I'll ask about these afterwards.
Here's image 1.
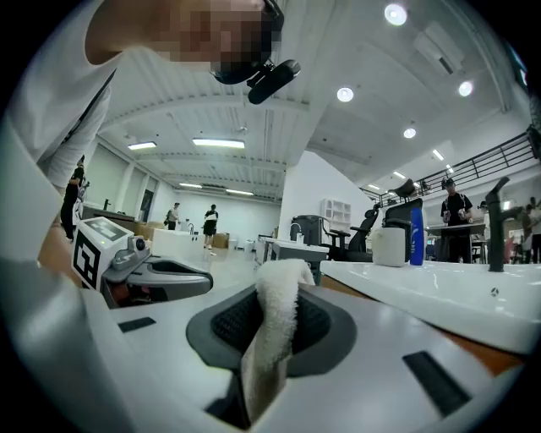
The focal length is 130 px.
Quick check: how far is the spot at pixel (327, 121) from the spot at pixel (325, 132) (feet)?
2.2 feet
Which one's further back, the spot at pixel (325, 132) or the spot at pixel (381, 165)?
the spot at pixel (381, 165)
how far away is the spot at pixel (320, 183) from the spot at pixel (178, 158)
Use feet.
15.6 feet
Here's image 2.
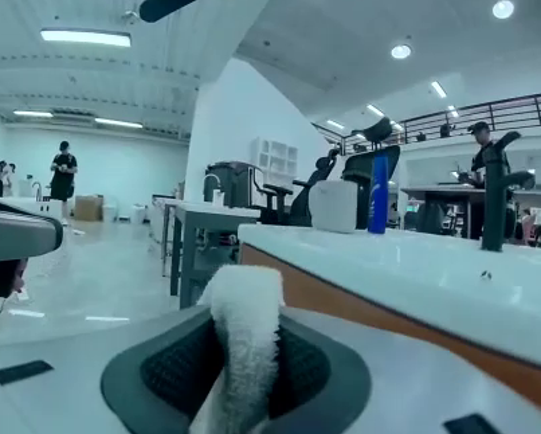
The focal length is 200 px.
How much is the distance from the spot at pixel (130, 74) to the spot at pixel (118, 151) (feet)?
9.6 feet
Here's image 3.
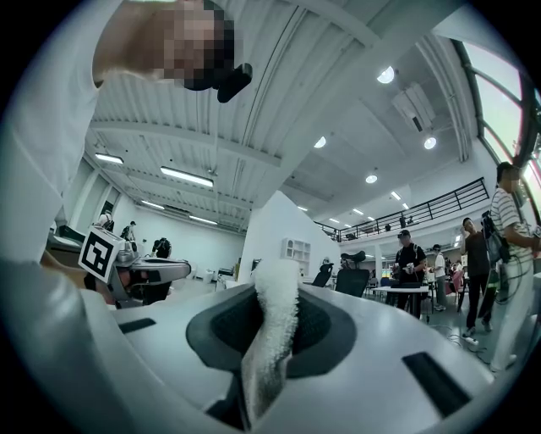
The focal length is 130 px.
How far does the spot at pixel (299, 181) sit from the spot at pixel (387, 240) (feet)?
17.6 feet
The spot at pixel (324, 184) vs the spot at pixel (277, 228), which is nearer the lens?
the spot at pixel (277, 228)
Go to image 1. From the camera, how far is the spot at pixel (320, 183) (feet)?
13.0 feet
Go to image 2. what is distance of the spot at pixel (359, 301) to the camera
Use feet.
0.5 feet
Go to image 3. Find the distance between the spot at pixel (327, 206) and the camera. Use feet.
28.9 feet
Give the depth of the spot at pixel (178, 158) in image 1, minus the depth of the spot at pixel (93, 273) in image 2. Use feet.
6.0 feet
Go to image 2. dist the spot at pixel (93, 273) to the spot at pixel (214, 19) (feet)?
10.4 feet
